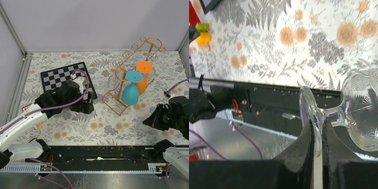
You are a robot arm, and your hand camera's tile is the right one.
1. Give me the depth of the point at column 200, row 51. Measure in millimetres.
717mm.
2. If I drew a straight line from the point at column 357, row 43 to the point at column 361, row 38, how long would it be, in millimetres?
10mm.
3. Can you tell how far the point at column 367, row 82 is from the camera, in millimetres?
138mm.
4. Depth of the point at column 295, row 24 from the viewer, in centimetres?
41.9cm.
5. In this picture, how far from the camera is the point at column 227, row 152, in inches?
31.0in.
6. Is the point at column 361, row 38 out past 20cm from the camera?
Yes.
